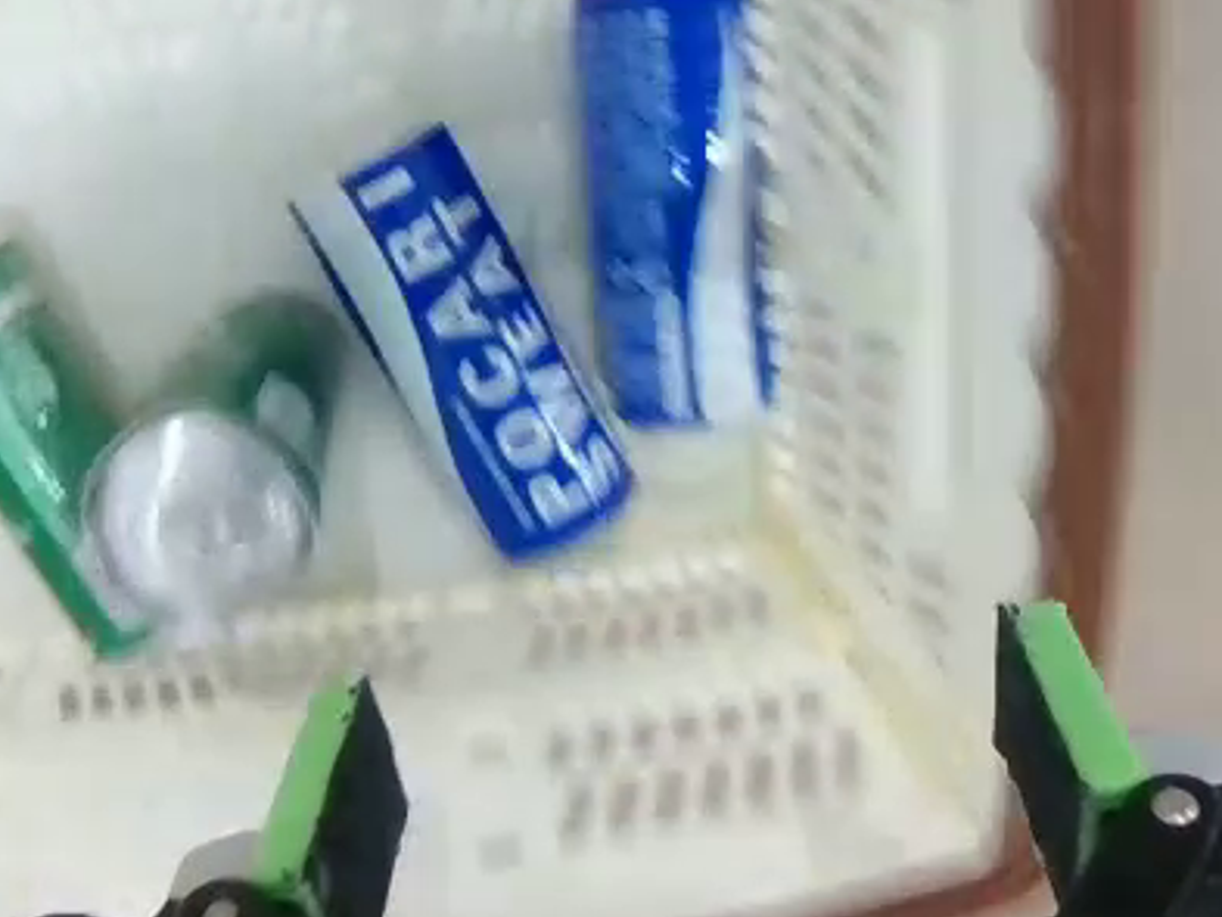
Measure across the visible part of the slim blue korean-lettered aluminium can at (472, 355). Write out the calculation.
Real span ≈ 12.4 cm
Edges: (367, 166), (574, 538)
Span in the image = √((574 − 367)² + (538 − 166)²) = 426 px
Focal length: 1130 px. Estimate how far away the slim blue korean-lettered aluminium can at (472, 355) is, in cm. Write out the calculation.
Depth = focal length × real span ÷ span in the image = 1130 × 12.4 ÷ 426 = 32.9 cm
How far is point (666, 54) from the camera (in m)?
0.301
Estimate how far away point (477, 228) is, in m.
0.315
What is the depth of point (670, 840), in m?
0.243
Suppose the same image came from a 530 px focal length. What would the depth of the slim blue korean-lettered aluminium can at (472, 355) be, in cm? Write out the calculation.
Depth = focal length × real span ÷ span in the image = 530 × 12.4 ÷ 426 = 15.4 cm
